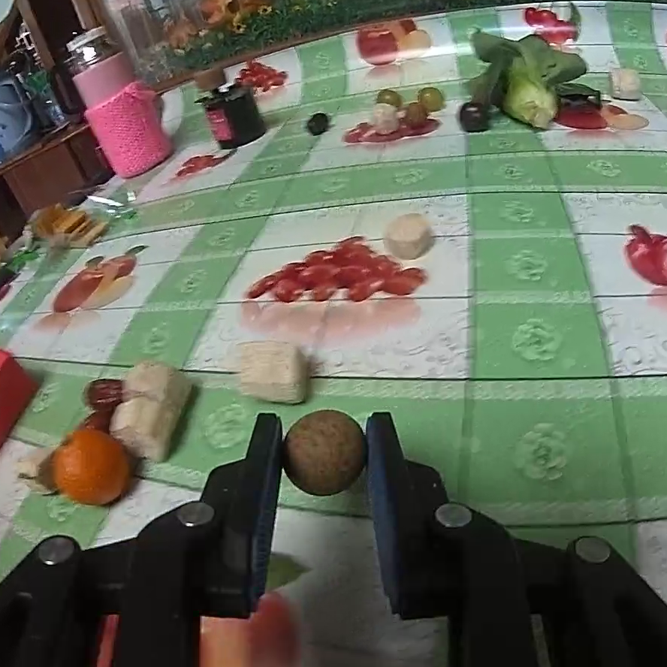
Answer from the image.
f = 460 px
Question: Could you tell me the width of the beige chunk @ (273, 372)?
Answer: 28 millimetres

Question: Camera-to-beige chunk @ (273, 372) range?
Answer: 177 millimetres

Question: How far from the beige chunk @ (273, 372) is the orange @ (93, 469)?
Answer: 82 millimetres

